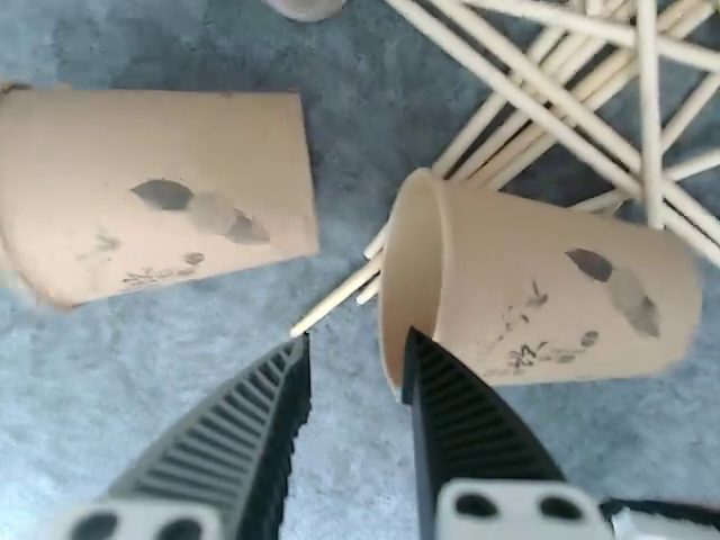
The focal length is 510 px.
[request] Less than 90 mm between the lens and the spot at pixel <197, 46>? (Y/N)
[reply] N
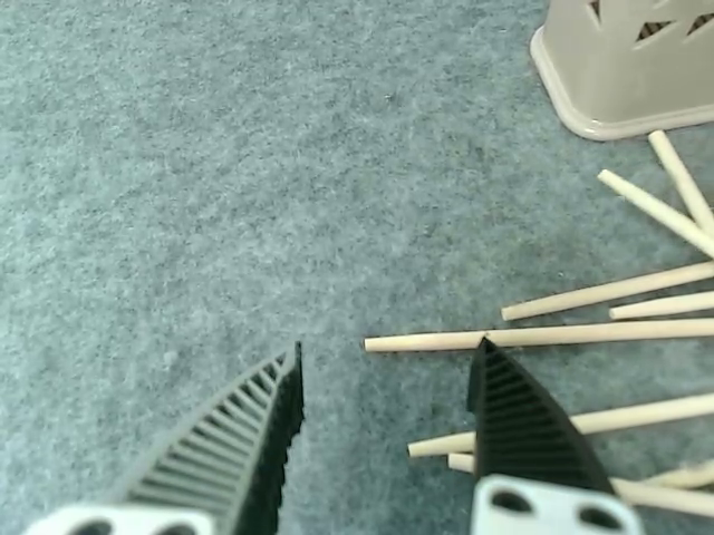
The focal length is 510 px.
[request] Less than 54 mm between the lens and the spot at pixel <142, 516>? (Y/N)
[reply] N
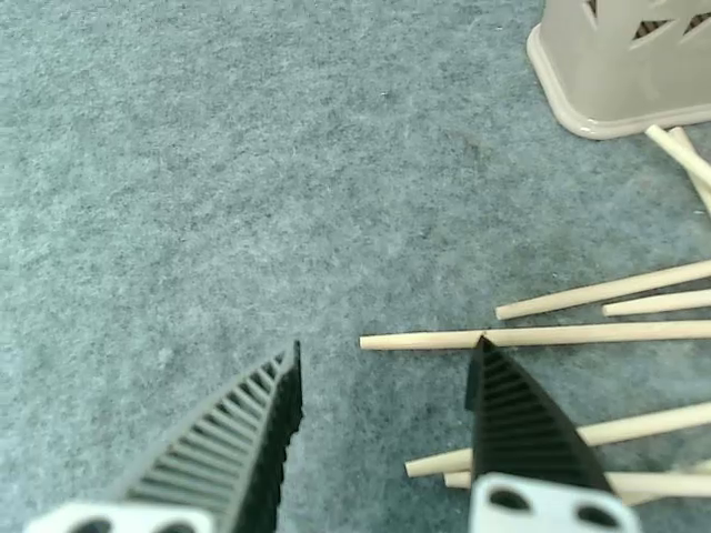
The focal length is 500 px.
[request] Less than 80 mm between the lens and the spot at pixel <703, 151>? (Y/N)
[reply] N
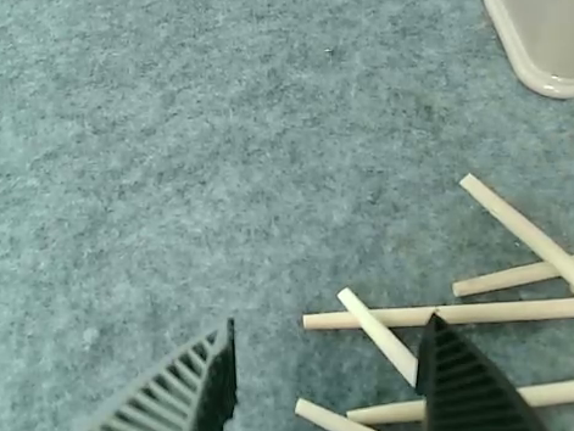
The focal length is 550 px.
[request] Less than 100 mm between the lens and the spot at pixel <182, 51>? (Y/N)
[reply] N
